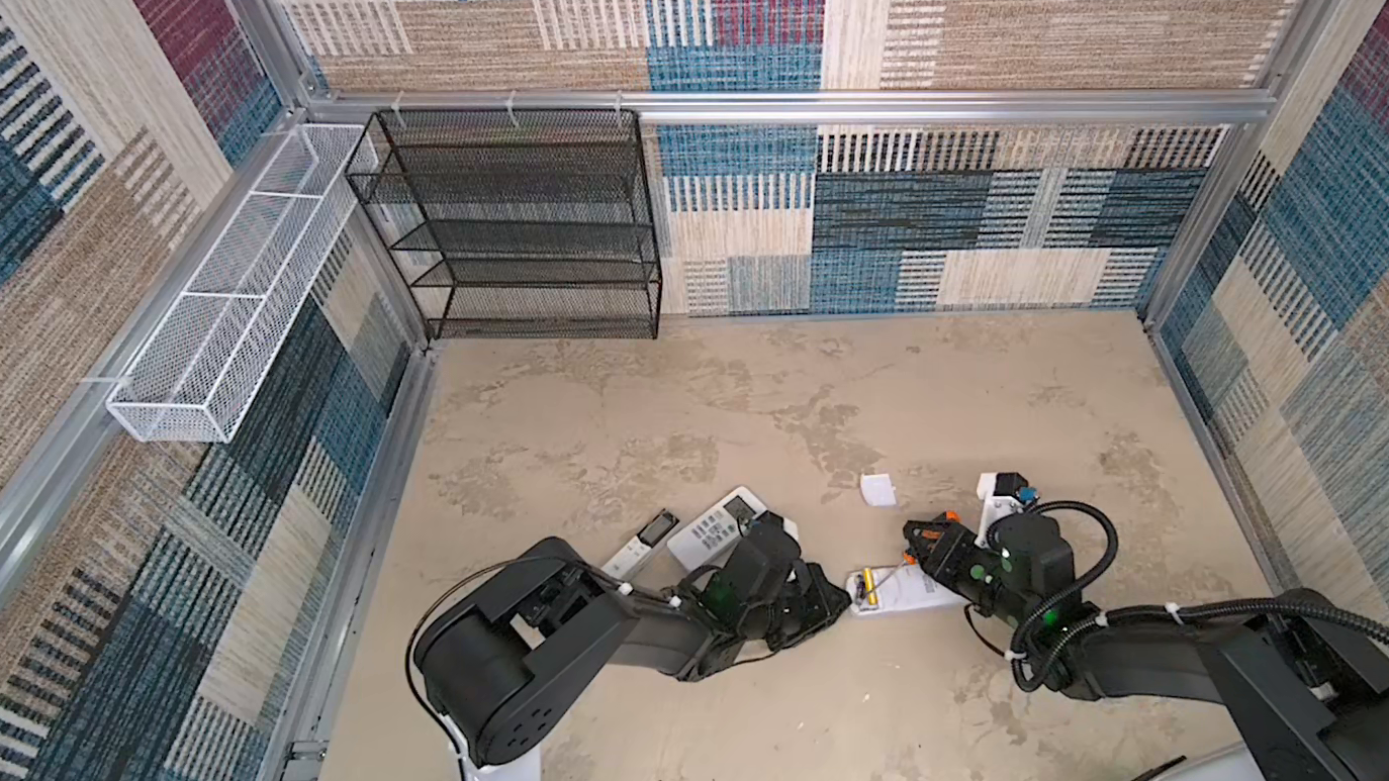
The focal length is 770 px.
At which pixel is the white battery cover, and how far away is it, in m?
(877, 488), 1.041 m
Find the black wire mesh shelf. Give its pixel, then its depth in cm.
(513, 222), 112.5 cm
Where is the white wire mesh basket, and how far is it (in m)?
(219, 323), 0.755 m
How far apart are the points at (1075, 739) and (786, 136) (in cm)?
81.3
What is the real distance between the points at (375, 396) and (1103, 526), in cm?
100.1
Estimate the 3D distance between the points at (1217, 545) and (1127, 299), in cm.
45.8
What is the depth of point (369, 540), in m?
1.023
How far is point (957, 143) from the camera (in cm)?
106.0
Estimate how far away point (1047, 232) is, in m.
1.175
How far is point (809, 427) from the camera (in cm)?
110.4
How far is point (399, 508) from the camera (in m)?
1.024
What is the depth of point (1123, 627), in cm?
65.7
